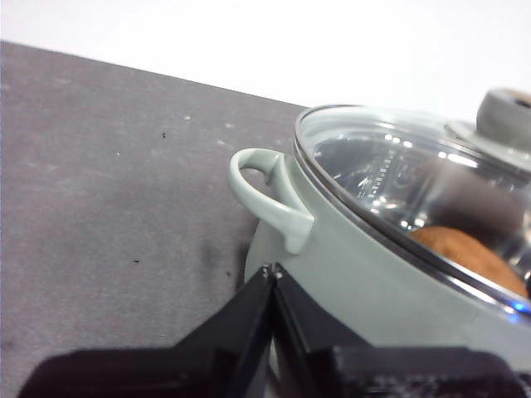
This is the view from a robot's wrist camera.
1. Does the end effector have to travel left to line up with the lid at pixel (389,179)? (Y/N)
N
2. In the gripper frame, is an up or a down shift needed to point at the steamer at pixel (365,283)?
The gripper should go down.
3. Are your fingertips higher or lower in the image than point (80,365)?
The fingertips are higher in the image.
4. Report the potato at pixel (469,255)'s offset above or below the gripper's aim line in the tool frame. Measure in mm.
Move 56 mm down.
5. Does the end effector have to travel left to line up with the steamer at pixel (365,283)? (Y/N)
N
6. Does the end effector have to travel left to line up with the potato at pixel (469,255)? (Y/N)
N
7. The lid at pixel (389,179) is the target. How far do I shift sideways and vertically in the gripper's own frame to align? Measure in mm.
It's 108 mm right and 34 mm down in the gripper's frame.
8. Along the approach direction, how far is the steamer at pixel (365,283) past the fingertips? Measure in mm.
About 39 mm, forward only.
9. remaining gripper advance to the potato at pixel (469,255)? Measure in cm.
12.5 cm along the approach axis.
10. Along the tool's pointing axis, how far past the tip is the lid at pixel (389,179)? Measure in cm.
Approximately 22.8 cm.
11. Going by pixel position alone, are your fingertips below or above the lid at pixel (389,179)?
In the picture, the fingertips are below the lid at pixel (389,179).
